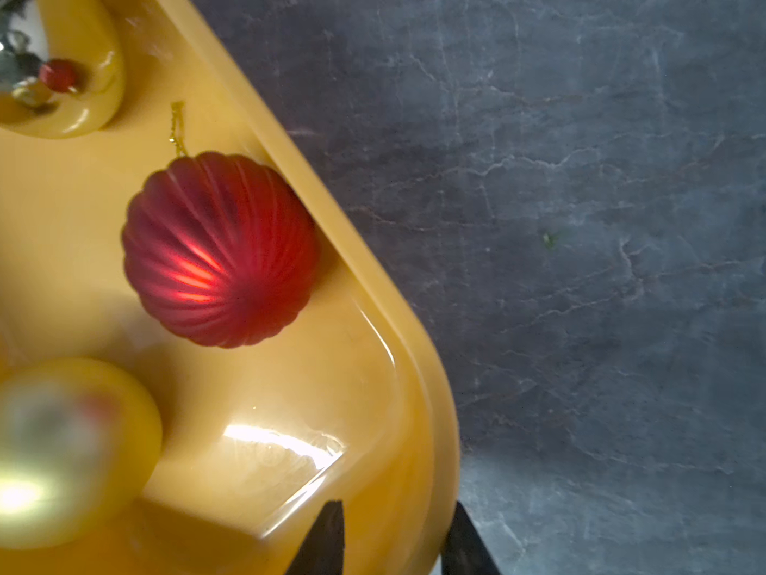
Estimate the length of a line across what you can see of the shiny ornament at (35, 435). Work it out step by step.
True size ≈ 5.4 cm
Edges: (6, 381), (87, 530)
Size in pixels = √((87 − 6)² + (530 − 381)²) = 170 px
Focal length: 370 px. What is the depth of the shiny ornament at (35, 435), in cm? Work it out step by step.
Distance from the camera = focal length × true size / size in pixels = 370 × 5.4 / 170 = 11.8 cm
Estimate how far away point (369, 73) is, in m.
0.147
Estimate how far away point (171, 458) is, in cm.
15.1
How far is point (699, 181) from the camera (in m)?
0.136
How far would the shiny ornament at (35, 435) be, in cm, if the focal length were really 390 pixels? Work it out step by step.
Distance from the camera = focal length × true size / size in pixels = 390 × 5.4 / 170 = 12.4 cm
